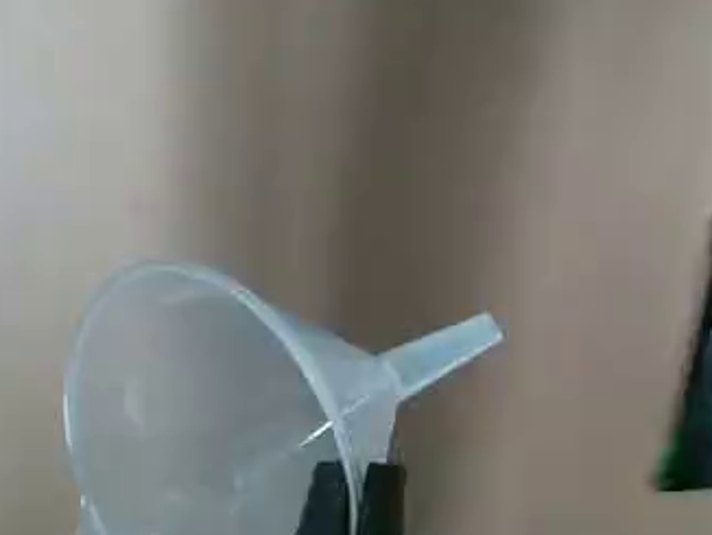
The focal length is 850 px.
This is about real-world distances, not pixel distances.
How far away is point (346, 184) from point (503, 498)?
0.830 ft

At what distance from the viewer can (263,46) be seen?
0.429 m

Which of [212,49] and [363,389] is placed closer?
[363,389]

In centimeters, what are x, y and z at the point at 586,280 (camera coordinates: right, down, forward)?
(14.4, 0.8, 52.1)

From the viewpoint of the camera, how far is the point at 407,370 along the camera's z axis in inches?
9.52

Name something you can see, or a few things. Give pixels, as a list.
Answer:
- clear glass funnel (215, 405)

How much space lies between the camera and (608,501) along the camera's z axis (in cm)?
59.6

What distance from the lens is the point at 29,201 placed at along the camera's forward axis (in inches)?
17.22

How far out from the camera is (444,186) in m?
0.478

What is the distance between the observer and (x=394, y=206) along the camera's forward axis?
0.477 m

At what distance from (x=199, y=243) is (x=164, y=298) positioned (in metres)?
0.247

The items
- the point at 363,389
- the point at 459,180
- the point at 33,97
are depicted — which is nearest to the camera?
the point at 363,389

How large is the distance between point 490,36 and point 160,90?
0.175 m

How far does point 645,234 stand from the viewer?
0.516 meters

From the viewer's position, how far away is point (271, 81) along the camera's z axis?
437 mm

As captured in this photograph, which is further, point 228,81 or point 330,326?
point 330,326

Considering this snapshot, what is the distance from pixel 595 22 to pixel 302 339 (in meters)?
0.342

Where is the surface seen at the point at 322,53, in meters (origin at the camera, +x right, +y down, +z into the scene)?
(-0.017, -0.111, 0.436)
